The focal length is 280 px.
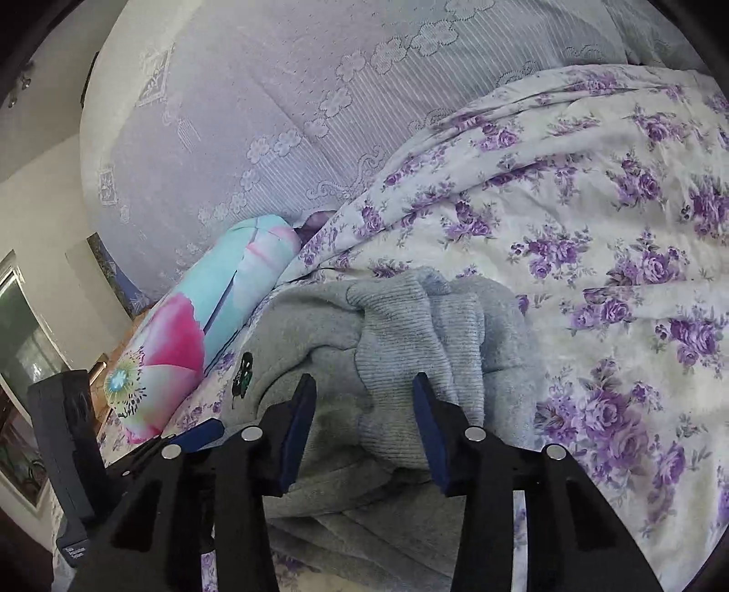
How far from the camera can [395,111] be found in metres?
0.27

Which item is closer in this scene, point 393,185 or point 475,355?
point 475,355

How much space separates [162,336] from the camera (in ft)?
0.96

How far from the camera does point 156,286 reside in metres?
0.79

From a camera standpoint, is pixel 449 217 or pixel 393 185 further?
pixel 393 185

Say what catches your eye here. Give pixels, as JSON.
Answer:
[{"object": "flowered bedspread", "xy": [614, 273]}]

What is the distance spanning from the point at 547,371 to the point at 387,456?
0.11 metres

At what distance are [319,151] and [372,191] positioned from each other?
149mm

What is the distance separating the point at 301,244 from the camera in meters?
0.49

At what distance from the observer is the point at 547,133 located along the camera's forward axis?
16.6 cm

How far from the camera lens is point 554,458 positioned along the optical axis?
6.0 cm

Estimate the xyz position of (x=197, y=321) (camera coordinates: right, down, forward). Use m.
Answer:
(-0.226, 0.015, 0.326)

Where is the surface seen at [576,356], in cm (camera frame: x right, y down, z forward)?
(12.5, 2.7, 13.2)

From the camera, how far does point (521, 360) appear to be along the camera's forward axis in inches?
4.55

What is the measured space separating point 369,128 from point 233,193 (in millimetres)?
303

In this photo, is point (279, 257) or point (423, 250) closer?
point (423, 250)

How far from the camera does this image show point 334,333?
0.12 m

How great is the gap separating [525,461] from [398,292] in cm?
8.1
